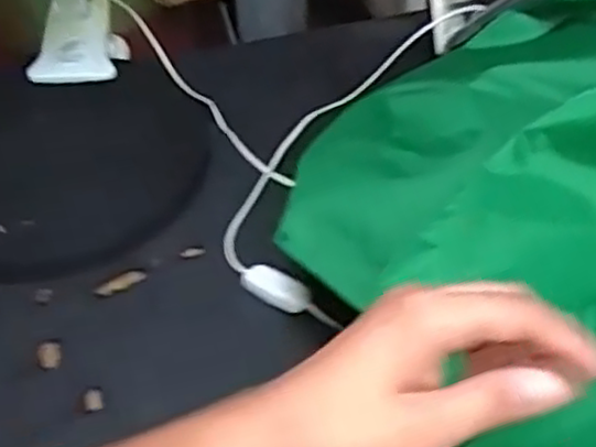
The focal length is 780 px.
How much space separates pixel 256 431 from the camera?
0.294m

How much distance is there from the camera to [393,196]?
534 millimetres

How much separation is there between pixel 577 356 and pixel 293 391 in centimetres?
10.8

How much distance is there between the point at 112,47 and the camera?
0.884m

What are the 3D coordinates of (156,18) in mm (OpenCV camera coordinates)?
(-244, -360, 1372)

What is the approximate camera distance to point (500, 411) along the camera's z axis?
0.287 m

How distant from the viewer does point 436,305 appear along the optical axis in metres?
0.284

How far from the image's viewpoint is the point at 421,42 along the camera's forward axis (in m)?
0.752

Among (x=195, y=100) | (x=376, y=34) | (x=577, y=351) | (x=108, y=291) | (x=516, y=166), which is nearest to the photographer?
(x=577, y=351)

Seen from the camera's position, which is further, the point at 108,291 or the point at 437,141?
the point at 108,291

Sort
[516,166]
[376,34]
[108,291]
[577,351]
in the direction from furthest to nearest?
1. [376,34]
2. [108,291]
3. [516,166]
4. [577,351]

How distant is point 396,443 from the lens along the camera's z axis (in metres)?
0.280

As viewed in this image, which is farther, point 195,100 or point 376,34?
point 376,34

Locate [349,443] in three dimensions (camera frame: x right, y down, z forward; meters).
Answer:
(0.019, 0.078, 0.281)

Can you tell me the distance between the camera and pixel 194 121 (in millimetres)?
776

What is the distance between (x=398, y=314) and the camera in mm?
287

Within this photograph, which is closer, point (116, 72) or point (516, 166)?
point (516, 166)

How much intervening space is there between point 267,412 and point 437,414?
0.064 meters

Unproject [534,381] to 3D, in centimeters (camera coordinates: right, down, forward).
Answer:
(8.9, 5.9, 28.8)

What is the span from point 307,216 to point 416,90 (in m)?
0.134

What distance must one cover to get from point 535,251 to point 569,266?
0.024m

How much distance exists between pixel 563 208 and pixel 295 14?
105.7cm

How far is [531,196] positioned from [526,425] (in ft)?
0.491
